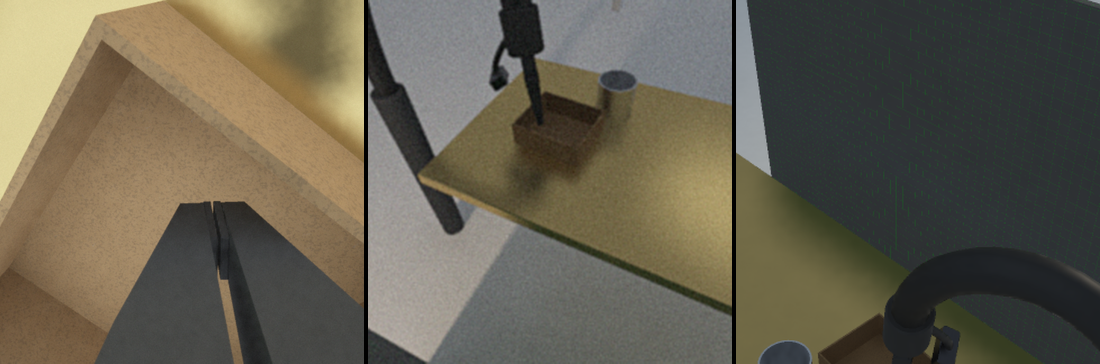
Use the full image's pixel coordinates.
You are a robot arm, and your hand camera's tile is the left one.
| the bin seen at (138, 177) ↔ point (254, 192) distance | 4.7 cm. |
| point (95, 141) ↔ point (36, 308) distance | 10.1 cm. |
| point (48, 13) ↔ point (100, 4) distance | 2.1 cm. |
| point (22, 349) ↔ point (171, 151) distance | 11.9 cm. |
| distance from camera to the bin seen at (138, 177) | 15.4 cm. |
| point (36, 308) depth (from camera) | 19.2 cm. |
